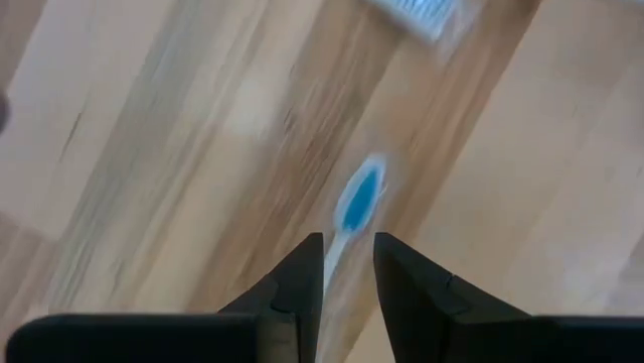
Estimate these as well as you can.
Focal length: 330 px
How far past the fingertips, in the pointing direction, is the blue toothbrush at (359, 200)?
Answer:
1.1 inches
